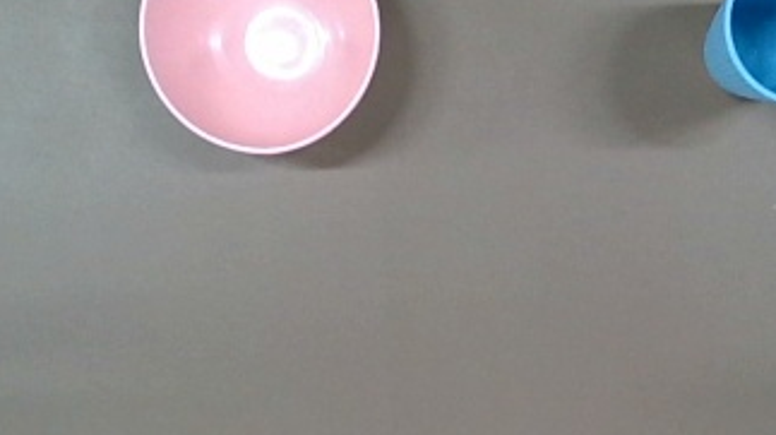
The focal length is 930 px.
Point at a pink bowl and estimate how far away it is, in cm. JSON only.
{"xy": [260, 22], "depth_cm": 56.0}
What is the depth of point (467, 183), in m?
0.58
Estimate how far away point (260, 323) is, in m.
0.59
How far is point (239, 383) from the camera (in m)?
0.59
